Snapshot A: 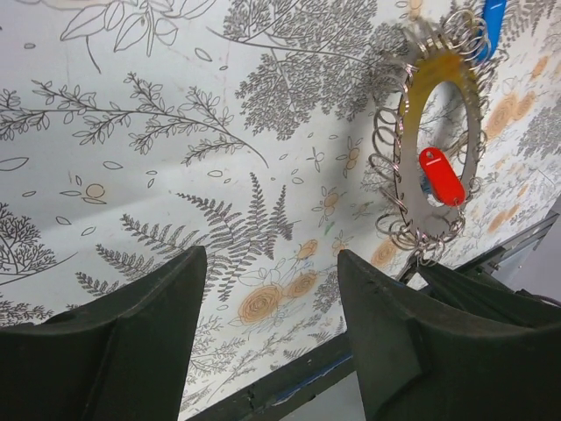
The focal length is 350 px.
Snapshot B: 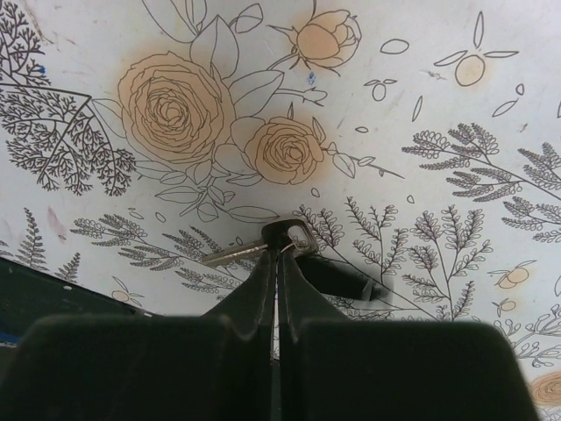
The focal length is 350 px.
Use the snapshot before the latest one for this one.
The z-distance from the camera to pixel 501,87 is 302 mm.
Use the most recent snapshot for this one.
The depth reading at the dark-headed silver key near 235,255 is 154 mm.
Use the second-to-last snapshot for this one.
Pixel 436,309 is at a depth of 82 mm.
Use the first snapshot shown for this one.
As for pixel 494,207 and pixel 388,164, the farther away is pixel 494,207.
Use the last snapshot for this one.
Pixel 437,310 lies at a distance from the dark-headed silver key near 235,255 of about 103 mm.
